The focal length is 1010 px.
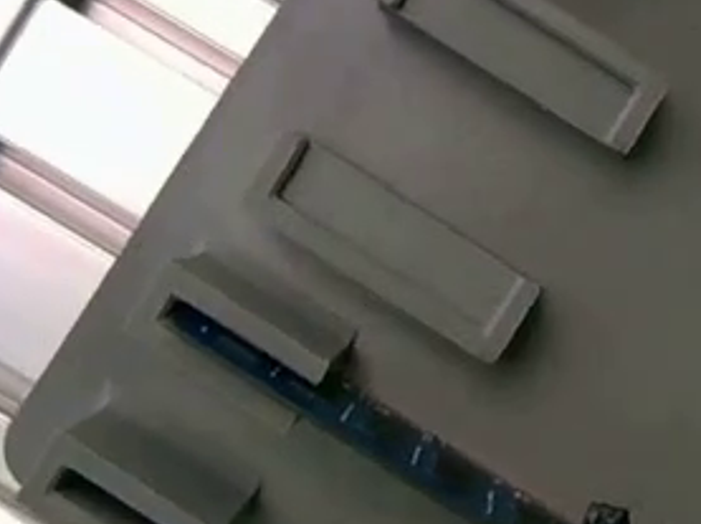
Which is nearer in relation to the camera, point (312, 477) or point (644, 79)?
point (644, 79)

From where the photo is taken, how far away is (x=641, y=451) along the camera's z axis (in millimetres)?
201

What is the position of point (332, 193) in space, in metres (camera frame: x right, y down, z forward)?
(-0.003, -0.013, 0.196)

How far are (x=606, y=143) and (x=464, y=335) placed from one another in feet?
0.150

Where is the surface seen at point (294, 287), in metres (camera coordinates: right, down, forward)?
(-0.011, 0.005, 0.206)

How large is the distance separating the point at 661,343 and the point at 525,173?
0.044 m

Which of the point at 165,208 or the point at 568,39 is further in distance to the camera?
the point at 165,208

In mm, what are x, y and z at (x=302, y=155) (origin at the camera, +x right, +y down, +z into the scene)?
(-9, -21, 196)

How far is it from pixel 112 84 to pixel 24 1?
0.085 ft

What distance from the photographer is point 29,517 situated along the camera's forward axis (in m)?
0.225

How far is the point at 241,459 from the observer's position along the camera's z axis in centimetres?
21.1

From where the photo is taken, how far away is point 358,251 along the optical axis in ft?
0.639

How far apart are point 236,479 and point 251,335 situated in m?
0.040

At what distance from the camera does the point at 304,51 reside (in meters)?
0.204

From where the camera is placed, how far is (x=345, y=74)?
203 mm

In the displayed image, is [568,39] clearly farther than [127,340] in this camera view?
No

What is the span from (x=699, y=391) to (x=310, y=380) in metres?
0.079

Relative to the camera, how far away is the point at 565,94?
0.188 m

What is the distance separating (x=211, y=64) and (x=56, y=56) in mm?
32

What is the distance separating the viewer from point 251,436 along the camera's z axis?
0.691 feet

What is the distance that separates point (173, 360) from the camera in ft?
0.694
